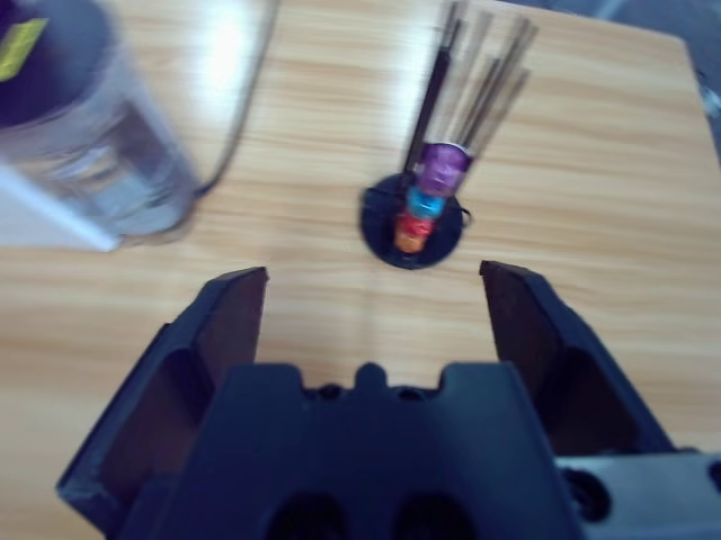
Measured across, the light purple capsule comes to 2.8 cm.
